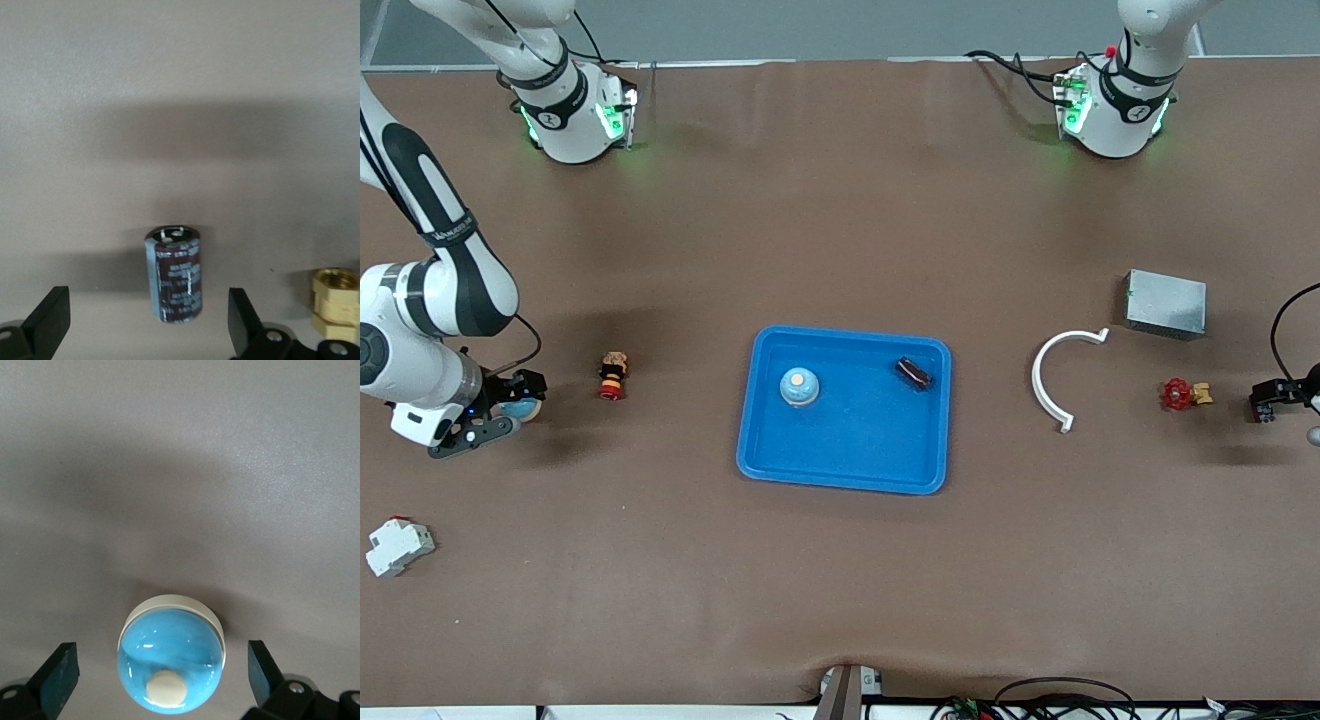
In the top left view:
[request] What offset, measured in the gripper's frame, separates the fingertips from the capacitor at (175,273), in cm?
[reply] 1.5 centimetres to the right, 2.0 centimetres up, 0.3 centimetres back.
[request] Which direction, left or right, aligns the end effector with the brass fitting at (339,302)?
[reply] Right.
